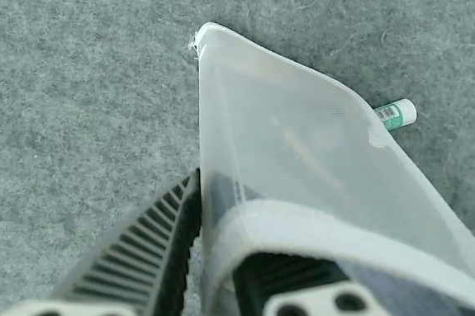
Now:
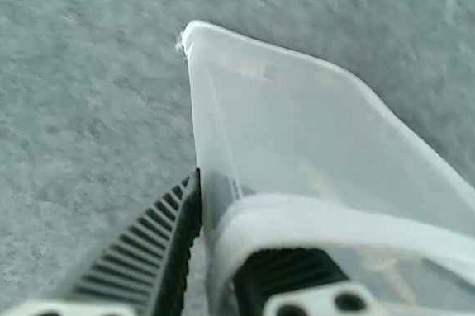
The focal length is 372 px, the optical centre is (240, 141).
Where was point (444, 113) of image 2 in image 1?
[387, 69]
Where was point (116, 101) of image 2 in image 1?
[51, 110]
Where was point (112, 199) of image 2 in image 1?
[65, 208]
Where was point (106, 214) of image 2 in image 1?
[62, 224]
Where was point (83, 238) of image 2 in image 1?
[43, 251]
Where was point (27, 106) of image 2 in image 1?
out of view
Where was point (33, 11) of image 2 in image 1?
out of view
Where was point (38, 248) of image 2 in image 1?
[1, 268]
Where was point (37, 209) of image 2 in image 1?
out of view
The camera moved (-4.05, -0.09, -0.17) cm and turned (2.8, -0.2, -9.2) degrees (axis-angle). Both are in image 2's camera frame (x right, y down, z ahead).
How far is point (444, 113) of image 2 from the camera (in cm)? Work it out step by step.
Match in image 1: (387, 69)
Lens distortion: small
With the camera's turn undone = (387, 69) rotated by (-2.8, 0.2, 9.2) degrees = (396, 112)
Parallax in x = 396 - 444 = -48 px
Pixels from centre = 396 - 240 = 156 px
Depth = (focal length * move right - pixels from centre * move ahead) / parallax = (372 * (-4.05) - 156 * (-0.17)) / (-48) = (-1506.6 - (-26.52)) / (-48) = -1480.08 / (-48) = 30.8 cm
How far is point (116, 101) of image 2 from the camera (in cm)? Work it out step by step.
Match in image 1: (51, 110)
Lens distortion: small
With the camera's turn undone = (51, 110) rotated by (-2.8, 0.2, 9.2) degrees = (59, 99)
Parallax in x = 59 - 116 = -57 px
Pixels from centre = 59 - 240 = -181 px
Depth = (focal length * move right - pixels from centre * move ahead) / parallax = (372 * (-4.05) - (-181) * (-0.17)) / (-57) = (-1506.6 - 30.77) / (-57) = -1537.37 / (-57) = 27.0 cm
